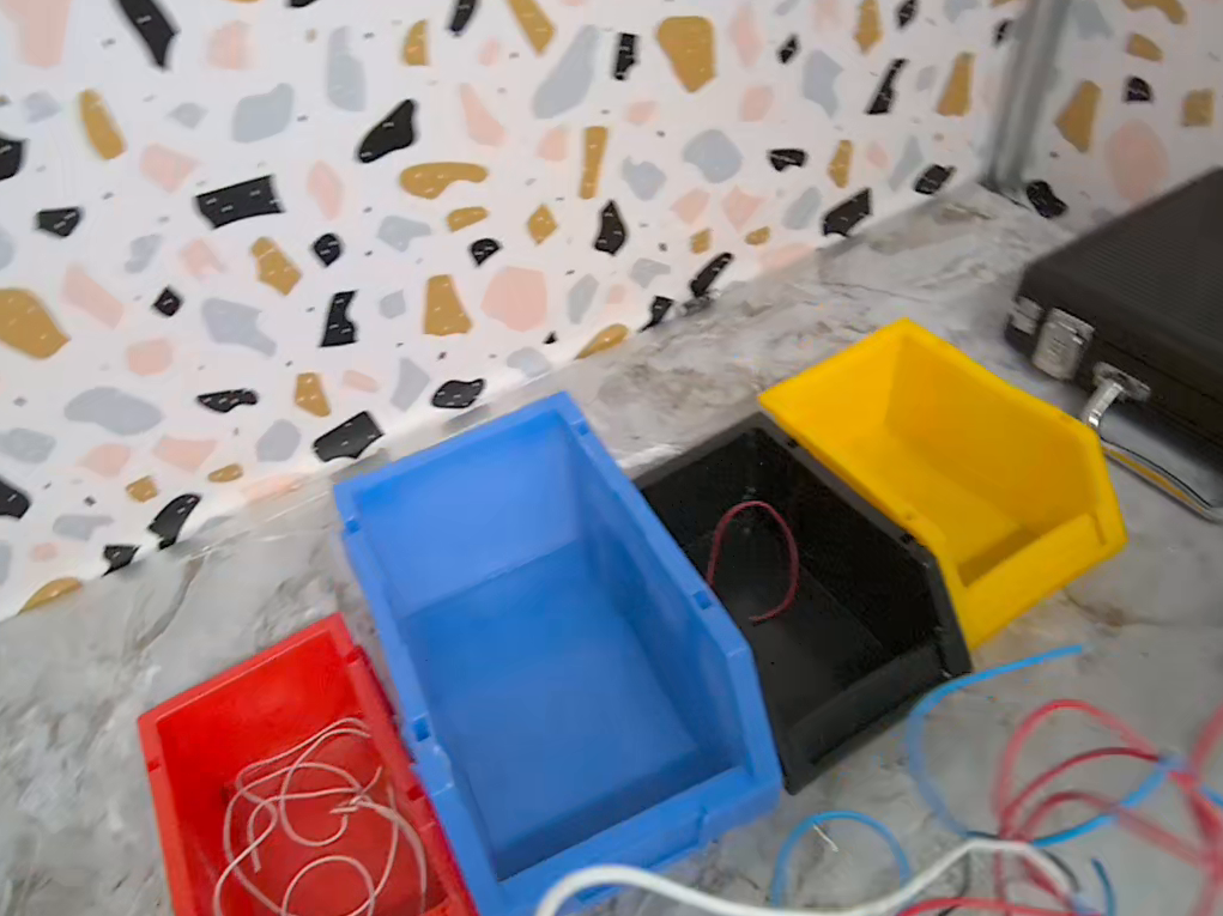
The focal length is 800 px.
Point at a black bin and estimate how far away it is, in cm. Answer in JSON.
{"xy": [869, 584], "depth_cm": 45.8}
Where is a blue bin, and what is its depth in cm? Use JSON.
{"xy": [564, 649], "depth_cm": 50.4}
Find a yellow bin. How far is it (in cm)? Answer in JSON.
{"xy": [980, 465], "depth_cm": 49.9}
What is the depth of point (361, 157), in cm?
53.8
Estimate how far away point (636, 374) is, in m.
0.663
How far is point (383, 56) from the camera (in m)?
0.508
